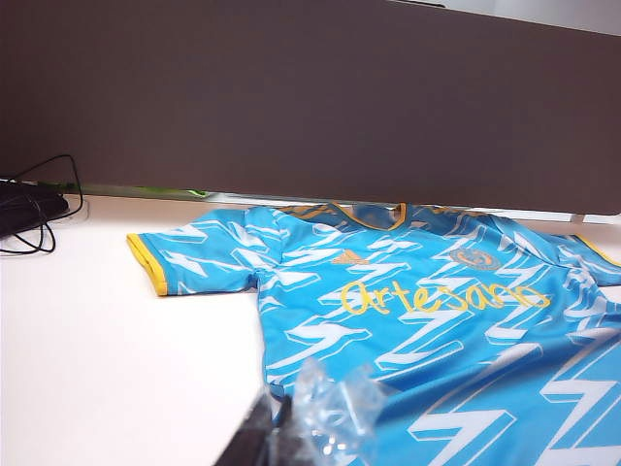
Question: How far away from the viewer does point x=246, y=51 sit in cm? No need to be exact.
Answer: 64

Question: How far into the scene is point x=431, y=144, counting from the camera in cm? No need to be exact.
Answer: 75

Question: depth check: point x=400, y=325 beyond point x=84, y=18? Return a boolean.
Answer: false

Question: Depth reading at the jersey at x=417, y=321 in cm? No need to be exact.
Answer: 48

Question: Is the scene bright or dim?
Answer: Bright

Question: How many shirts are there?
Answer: One shirt

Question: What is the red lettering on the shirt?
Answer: The lettering on the shirt is yellow, not red, and reads "Artesano".

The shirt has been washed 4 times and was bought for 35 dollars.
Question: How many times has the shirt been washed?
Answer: 4 times

